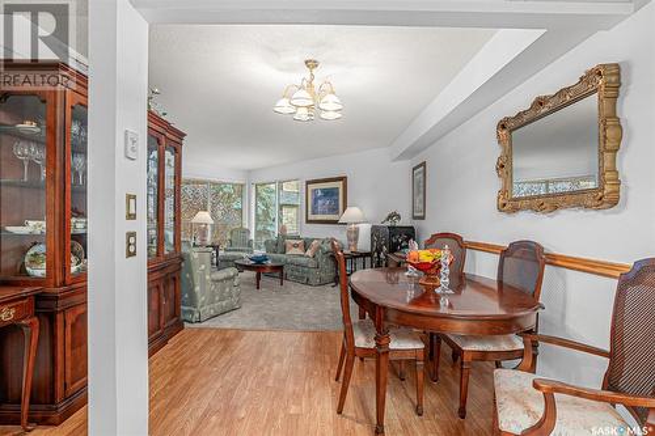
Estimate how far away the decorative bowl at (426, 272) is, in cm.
213.1
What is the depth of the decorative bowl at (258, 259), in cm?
560.5
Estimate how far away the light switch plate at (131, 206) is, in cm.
158.2
